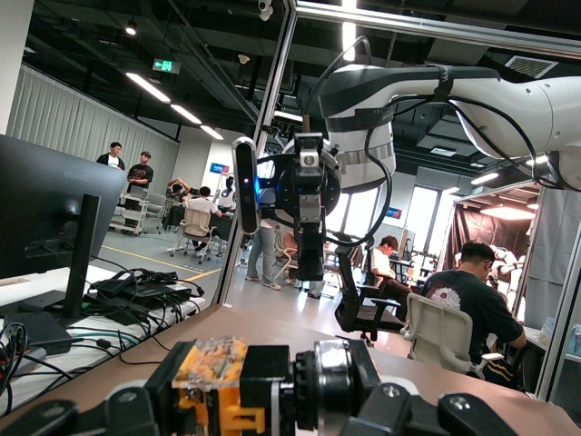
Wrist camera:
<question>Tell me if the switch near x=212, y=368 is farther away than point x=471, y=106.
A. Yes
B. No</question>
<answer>B. No</answer>
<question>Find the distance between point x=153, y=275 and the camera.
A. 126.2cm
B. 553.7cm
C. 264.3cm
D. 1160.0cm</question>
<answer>A. 126.2cm</answer>
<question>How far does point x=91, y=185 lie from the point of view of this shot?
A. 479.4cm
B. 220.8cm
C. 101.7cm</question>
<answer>C. 101.7cm</answer>
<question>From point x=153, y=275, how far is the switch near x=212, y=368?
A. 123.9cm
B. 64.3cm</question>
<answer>A. 123.9cm</answer>
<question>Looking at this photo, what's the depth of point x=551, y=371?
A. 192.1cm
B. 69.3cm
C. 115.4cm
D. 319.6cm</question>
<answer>C. 115.4cm</answer>
